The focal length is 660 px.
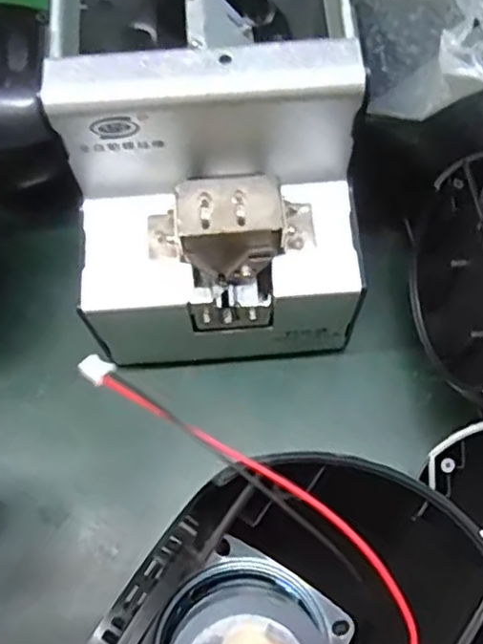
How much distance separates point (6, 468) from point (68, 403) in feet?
0.145

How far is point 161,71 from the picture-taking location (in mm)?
248

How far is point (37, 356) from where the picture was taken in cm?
36.0

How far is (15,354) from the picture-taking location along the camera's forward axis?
363mm

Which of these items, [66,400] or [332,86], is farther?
[66,400]

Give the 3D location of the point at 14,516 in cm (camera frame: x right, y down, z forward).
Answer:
(-11.2, 9.6, 33.2)

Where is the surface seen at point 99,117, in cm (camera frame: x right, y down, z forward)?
(-5.4, -7.9, 25.3)

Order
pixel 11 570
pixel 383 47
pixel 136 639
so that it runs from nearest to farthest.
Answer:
pixel 136 639 → pixel 383 47 → pixel 11 570

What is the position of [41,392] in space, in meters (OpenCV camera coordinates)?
(-0.106, 0.037, 0.354)

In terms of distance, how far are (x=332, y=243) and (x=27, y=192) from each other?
17.7cm

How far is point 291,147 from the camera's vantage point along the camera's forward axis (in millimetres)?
303

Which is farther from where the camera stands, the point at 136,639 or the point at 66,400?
the point at 66,400

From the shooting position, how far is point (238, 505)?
161mm

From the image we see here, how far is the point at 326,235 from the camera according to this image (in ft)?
0.962

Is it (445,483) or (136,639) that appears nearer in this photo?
(136,639)

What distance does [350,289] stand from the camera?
28.5 cm

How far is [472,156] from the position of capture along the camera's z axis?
12.12 inches

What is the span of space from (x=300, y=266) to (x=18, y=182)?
168 mm

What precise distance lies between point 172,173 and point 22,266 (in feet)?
0.414

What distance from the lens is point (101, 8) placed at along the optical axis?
30.8 cm

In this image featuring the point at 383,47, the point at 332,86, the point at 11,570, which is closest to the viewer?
the point at 332,86

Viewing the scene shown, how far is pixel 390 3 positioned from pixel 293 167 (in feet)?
0.270

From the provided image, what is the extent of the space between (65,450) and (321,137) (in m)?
0.200
